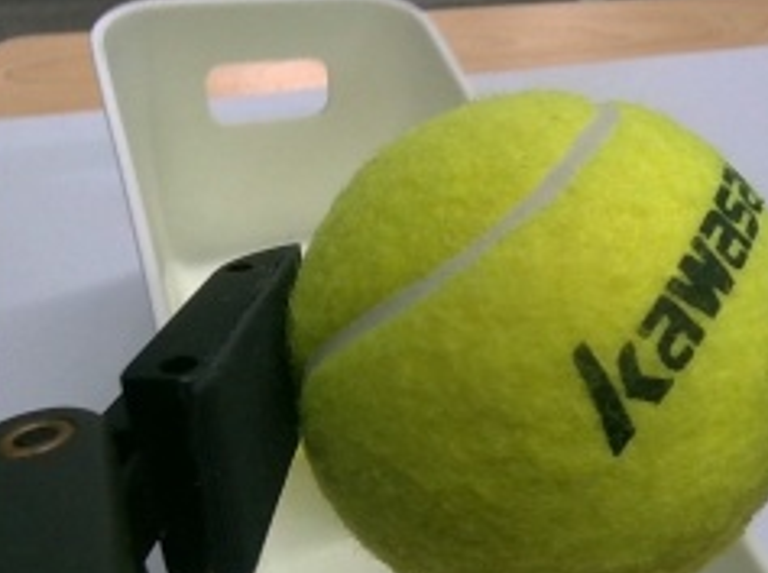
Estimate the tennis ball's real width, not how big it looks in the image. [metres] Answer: 0.065 m
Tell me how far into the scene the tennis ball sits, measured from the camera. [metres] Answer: 0.073 m
